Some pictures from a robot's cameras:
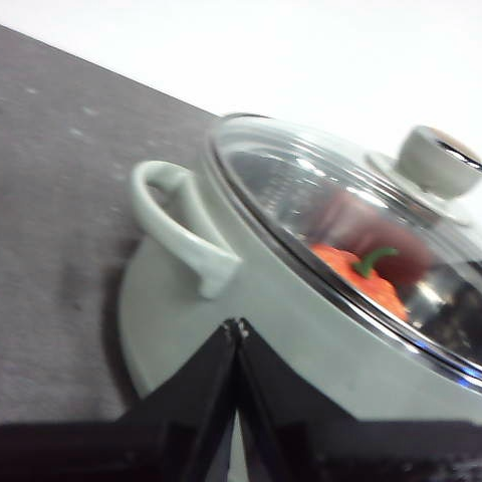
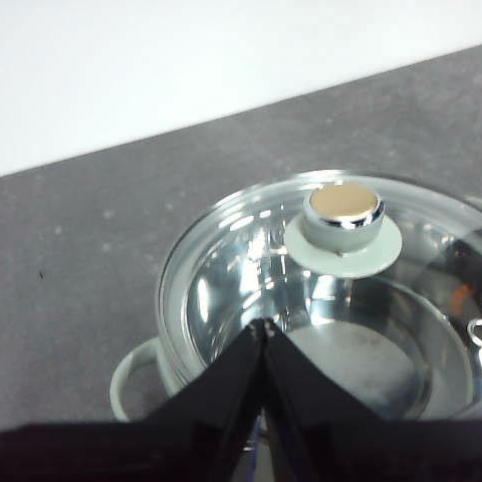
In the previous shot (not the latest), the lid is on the right.
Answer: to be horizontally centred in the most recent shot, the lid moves left.
